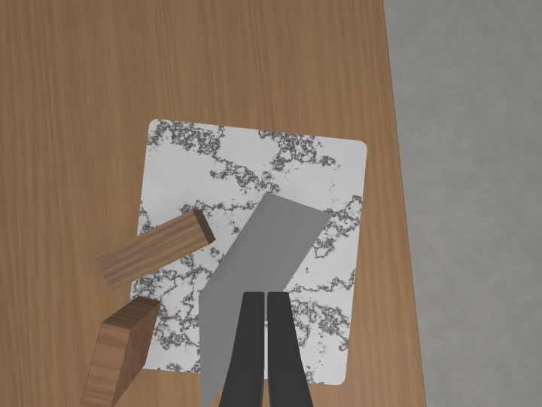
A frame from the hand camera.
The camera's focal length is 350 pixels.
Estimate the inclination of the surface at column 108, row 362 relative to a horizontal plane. 0 degrees
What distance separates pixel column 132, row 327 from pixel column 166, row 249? 0.081 m
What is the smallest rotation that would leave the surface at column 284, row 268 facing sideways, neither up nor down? 12 degrees
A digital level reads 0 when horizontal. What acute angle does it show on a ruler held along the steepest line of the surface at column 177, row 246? 0 degrees
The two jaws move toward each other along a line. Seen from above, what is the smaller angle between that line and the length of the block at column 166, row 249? 26 degrees
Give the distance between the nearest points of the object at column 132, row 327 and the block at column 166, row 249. 0.020 m
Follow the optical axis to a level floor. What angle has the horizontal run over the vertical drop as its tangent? 2 degrees
